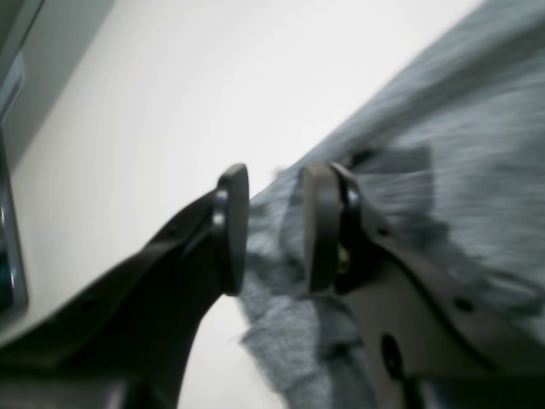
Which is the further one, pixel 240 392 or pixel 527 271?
pixel 240 392

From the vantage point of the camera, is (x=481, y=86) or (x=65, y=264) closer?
(x=481, y=86)

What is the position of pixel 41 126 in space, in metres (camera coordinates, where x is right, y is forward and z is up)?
(-0.341, 0.468, 0.115)

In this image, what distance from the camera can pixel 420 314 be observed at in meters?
0.063

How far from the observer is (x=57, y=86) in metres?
0.441

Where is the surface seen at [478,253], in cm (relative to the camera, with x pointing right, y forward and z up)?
(10.2, 14.7, -2.4)

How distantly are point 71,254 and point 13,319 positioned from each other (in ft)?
0.754

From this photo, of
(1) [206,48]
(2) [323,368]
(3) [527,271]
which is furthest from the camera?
(1) [206,48]

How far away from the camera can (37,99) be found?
478 millimetres

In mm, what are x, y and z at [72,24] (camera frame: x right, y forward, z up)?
(-266, 420, 239)

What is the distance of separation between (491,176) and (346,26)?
0.127 meters

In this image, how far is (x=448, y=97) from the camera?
16.0 cm

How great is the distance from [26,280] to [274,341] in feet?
1.576

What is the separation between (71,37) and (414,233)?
49.2 centimetres

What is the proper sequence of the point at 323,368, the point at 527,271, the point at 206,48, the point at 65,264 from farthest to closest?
the point at 65,264
the point at 206,48
the point at 323,368
the point at 527,271

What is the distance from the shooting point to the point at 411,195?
0.551 ft

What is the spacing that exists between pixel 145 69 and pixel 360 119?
0.800 ft

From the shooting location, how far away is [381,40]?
18.3cm

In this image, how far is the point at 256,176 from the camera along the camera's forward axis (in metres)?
0.233

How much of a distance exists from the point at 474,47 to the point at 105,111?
0.362 metres

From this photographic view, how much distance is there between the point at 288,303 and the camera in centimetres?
20.6

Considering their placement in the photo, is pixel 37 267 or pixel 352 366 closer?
pixel 352 366

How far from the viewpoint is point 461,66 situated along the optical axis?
6.05 inches
